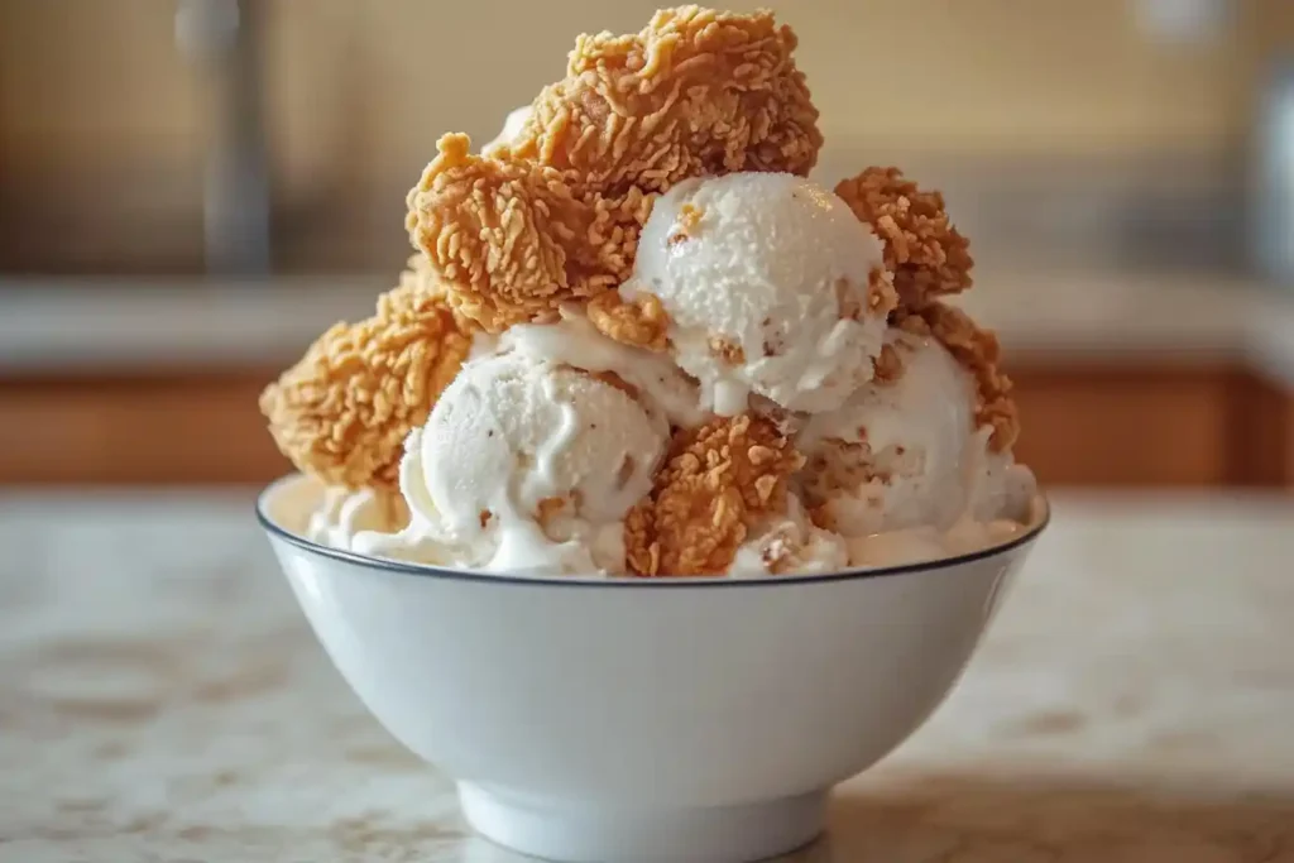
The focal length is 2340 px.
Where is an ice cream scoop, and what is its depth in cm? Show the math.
Pixel: (530, 469)
Edge pixels: (364, 541), (666, 420)
Span in the image = √((666 - 364)² + (541 - 420)²) = 325 px
True span ≈ 5.8 cm
Depth = focal length × true span / span in the image = 2340 × 5.8 / 325 = 41.8 cm
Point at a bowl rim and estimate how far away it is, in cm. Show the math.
Pixel: (632, 584)
Edge pixels: (257, 519), (1033, 538)
Span in the image = √((1033 - 257)² + (538 - 519)²) = 776 px
True span ≈ 13.5 cm
Depth = focal length × true span / span in the image = 2340 × 13.5 / 776 = 40.7 cm
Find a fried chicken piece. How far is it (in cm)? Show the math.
Pixel: (608, 158)
Edge pixels: (437, 271), (795, 38)
Span in the image = √((795 - 437)² + (271 - 38)²) = 427 px
True span ≈ 7.7 cm
Depth = focal length × true span / span in the image = 2340 × 7.7 / 427 = 42.2 cm
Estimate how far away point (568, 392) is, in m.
0.415
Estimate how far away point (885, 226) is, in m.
0.426
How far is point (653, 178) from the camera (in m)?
0.423
